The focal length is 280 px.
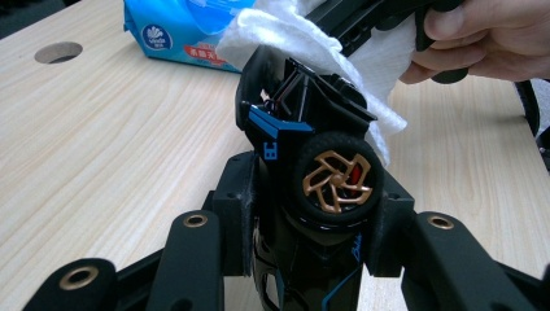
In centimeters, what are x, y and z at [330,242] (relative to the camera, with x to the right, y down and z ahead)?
(1.5, 2.4, 7.9)

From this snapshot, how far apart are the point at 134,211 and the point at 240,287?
3.69 inches

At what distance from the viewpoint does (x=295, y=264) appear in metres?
0.08

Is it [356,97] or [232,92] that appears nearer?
[356,97]

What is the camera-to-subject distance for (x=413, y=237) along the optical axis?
0.07m

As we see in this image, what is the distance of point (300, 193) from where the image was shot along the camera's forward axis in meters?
0.07

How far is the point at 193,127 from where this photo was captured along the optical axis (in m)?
0.26

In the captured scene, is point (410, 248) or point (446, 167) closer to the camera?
point (410, 248)

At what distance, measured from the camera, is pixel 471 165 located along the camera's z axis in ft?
0.79

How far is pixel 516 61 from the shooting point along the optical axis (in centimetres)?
17.4

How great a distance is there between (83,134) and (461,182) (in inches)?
12.80

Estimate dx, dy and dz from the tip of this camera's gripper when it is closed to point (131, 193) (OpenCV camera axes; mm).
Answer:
(-117, 21, 97)

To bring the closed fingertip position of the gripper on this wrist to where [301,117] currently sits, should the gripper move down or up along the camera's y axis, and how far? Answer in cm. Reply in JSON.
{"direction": "up", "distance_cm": 1.8}

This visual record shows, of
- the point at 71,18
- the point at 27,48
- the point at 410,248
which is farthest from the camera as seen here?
the point at 71,18

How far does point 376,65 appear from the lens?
0.14 metres

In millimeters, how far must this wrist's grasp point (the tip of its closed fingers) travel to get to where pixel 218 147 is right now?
143

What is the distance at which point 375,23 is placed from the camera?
0.11 meters

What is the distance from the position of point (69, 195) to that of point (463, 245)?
242 millimetres

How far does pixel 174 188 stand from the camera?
0.704 feet

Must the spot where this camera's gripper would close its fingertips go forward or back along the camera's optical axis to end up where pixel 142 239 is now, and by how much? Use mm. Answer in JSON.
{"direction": "forward", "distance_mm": 75}

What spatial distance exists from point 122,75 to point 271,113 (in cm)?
28.8

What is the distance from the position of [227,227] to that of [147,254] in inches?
5.31

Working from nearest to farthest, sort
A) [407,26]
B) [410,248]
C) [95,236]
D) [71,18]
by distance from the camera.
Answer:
[410,248]
[407,26]
[95,236]
[71,18]

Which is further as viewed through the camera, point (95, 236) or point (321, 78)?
point (95, 236)

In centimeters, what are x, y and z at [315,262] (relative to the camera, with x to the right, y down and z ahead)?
(1.2, 3.1, 8.2)

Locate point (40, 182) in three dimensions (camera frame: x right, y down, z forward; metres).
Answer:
(-0.179, 0.020, 0.213)

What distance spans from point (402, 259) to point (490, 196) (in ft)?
0.66
